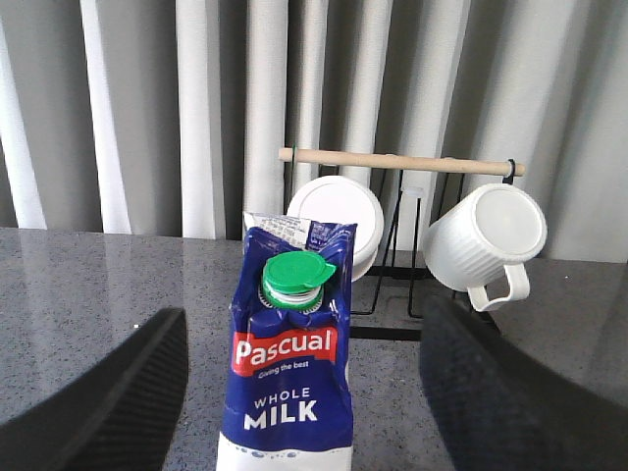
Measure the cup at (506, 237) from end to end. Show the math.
True size ≈ 11.4 cm
Edges: (448, 286), (540, 210)
Size in pixels = sqrt((540 - 448)^2 + (286 - 210)^2) = 119 px
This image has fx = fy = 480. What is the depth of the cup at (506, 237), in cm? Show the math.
Distance from the camera = focal length * true size / size in pixels = 480 * 11.4 / 119 = 46.0 cm
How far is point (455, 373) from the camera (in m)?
0.094
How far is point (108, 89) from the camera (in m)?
0.577
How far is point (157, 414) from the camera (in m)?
0.090
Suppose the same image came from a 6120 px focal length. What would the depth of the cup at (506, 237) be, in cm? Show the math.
Distance from the camera = focal length * true size / size in pixels = 6120 * 11.4 / 119 = 586.3 cm
